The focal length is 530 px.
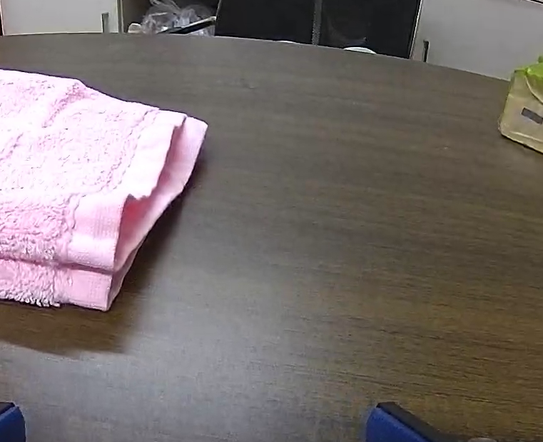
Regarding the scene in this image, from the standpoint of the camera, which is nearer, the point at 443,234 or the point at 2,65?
the point at 443,234

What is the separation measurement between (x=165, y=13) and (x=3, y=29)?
20.16 inches

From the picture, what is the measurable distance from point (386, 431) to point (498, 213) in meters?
0.185

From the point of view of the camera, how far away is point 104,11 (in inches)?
55.23

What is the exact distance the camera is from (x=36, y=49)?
0.483 m

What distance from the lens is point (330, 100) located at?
0.385 meters

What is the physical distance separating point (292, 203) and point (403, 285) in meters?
0.071

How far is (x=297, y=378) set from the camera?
0.538ft

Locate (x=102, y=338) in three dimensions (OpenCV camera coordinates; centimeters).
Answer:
(-5.7, 3.9, 17.0)

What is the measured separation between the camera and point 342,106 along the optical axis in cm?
37.6

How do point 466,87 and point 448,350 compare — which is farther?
point 466,87

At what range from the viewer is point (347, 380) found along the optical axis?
0.166 m

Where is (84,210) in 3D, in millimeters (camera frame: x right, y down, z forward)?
(-64, -5, 177)

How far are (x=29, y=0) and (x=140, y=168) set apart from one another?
148.4 centimetres

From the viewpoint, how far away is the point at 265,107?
0.360 meters

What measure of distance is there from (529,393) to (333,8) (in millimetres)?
978

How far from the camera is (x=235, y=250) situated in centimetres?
21.8

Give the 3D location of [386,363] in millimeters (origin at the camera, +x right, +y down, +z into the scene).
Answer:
(40, 47, 173)

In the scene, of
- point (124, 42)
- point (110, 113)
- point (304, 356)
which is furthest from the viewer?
point (124, 42)

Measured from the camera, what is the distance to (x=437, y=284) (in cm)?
21.3

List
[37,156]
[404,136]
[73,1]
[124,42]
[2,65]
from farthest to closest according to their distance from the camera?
[73,1], [124,42], [2,65], [404,136], [37,156]

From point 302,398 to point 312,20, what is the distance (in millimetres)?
1012

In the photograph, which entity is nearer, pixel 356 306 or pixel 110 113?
pixel 356 306
